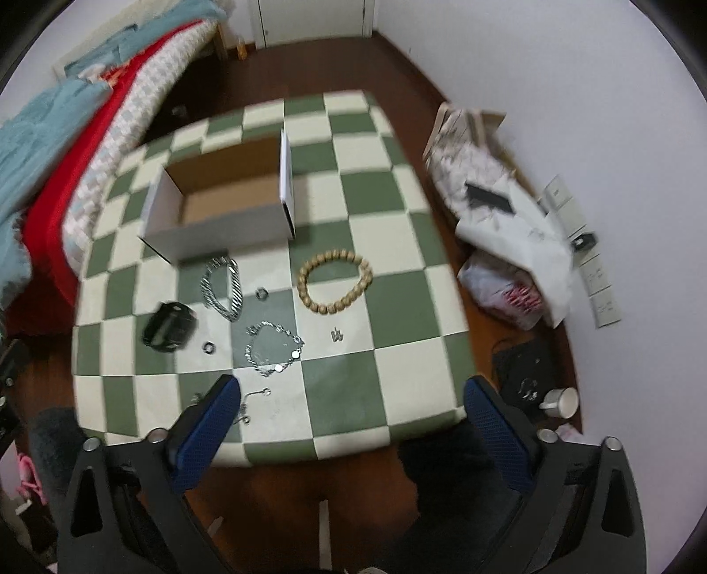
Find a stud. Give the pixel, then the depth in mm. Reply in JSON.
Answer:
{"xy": [337, 336], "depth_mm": 280}

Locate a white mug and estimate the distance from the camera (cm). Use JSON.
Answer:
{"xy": [561, 402], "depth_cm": 55.6}

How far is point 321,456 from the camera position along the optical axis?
245 mm

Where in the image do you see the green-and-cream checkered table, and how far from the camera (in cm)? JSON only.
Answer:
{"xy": [380, 367], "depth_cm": 27.2}

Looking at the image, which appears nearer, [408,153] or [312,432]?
[312,432]

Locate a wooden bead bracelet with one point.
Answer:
(335,281)

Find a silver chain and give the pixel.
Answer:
(222, 288)

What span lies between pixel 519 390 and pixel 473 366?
0.561 m

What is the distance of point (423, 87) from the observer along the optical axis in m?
1.133

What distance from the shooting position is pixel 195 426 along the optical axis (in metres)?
0.070

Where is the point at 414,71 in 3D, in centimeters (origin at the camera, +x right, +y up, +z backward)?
(36.8, 134.4, -114.8)

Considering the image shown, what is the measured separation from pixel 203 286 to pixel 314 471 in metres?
0.564

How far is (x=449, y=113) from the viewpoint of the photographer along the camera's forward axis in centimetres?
60.7

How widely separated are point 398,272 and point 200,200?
0.295m

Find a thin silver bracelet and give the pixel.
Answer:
[274,349]

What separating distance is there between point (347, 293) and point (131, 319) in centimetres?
29.1

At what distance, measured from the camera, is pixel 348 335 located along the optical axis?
0.923 ft

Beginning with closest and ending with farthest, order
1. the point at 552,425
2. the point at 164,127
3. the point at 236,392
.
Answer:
the point at 236,392
the point at 552,425
the point at 164,127

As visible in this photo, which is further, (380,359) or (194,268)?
(194,268)

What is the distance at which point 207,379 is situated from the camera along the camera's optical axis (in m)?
0.261

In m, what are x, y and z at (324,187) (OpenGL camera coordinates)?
(-0.037, 0.150, -0.340)

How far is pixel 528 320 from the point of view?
2.176 feet

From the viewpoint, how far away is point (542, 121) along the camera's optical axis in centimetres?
53.0
